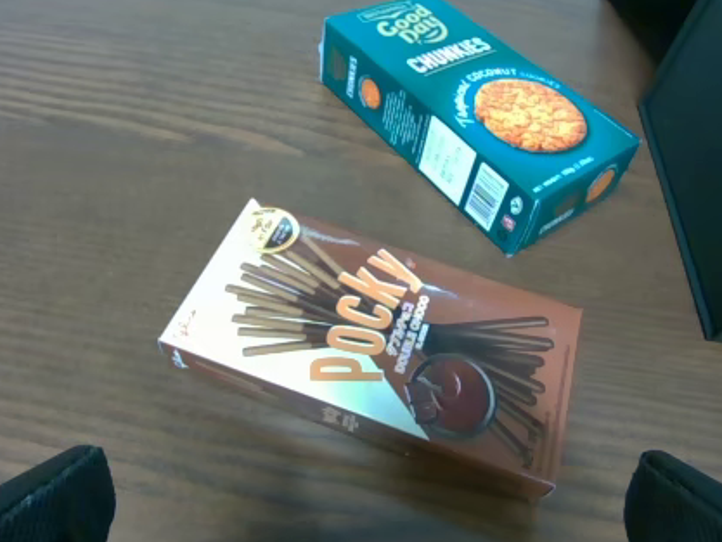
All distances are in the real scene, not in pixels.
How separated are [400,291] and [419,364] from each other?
0.032m

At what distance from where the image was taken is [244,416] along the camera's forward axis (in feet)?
0.689

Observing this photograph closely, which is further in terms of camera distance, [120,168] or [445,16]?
[445,16]

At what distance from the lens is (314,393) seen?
0.194 m

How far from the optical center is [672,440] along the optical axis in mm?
221

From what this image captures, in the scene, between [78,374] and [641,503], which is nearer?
[641,503]

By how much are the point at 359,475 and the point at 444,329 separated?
0.202 feet

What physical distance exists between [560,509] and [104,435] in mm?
166

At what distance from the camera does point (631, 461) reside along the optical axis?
0.700 ft

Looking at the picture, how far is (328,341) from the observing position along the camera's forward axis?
8.11 inches

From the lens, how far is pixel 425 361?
0.205 meters

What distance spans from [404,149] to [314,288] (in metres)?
0.118

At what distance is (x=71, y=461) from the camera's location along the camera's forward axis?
0.279 ft

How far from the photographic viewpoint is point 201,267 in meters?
0.250

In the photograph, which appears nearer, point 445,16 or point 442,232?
point 442,232

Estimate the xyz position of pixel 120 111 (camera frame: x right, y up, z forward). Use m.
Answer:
(-0.131, 0.087, 0.308)

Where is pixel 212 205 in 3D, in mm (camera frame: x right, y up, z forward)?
(-72, 32, 273)

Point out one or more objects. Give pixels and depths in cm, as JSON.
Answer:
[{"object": "brown Pocky stick box", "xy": [380, 366], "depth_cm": 20.2}]
